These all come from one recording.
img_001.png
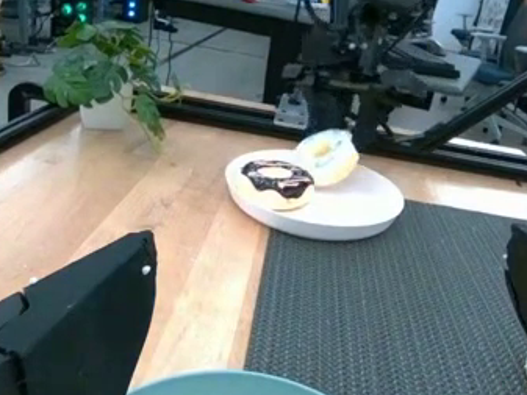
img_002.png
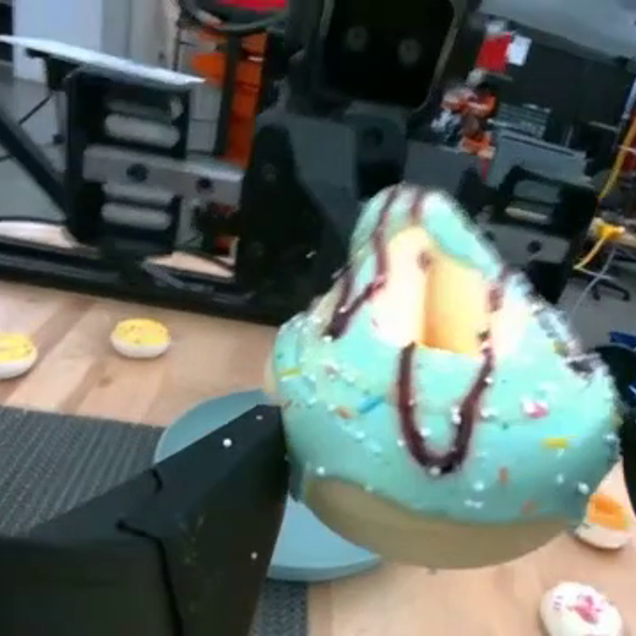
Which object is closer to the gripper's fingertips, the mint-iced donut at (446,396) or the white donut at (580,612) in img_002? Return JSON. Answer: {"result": "mint-iced donut"}
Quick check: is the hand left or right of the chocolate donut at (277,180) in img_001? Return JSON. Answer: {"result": "right"}
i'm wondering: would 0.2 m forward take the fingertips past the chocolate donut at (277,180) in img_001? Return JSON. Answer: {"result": false}
